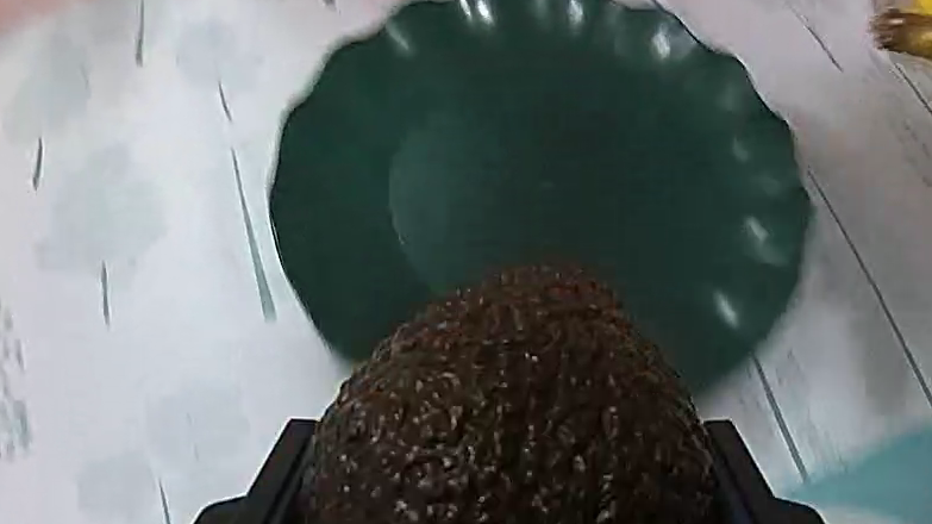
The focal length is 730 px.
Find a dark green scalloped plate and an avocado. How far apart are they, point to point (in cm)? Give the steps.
Dark green scalloped plate: pixel (506, 124), depth ≈ 34.6 cm
Avocado: pixel (506, 499), depth ≈ 8.1 cm
Gap in the image plane ≈ 8.9 cm
Depth gap = 34.6 - 8.1 = 26.5 cm
Total distance = sqrt(gap in the image plane^2 + depth gap^2) = sqrt(8.9^2 + 26.5^2) = 28.0 cm
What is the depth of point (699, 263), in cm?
31.4
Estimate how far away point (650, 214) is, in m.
0.326
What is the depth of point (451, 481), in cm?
8.1
